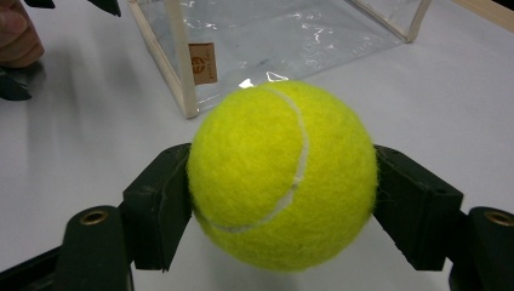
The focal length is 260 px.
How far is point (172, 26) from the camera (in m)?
0.17
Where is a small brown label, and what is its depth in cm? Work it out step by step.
Pixel: (203, 63)
Edges: (201, 44), (204, 82)
Span in pixels = √((204 - 201)² + (82 - 44)²) = 38 px
Actual span ≈ 2.8 cm
Distance = focal length · actual span / span in pixels = 260 · 2.8 / 38 = 19.2 cm
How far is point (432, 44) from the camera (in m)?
0.28
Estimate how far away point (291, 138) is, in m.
0.06
